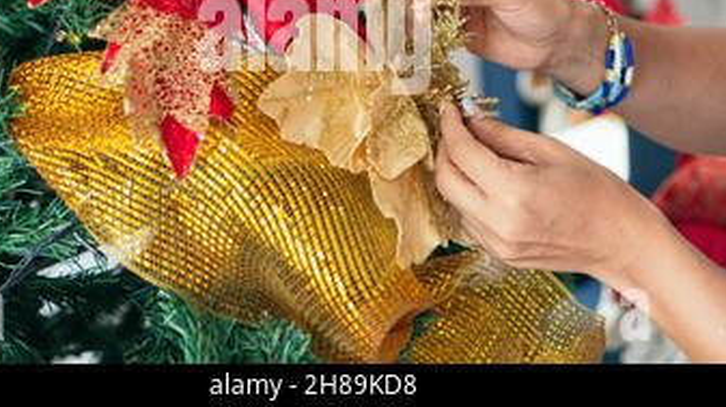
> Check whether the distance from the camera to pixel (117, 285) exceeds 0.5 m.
Yes.
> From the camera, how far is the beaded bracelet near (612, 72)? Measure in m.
1.274
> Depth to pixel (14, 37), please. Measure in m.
1.001
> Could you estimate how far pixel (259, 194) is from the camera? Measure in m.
0.945
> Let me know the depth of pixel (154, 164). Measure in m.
0.936
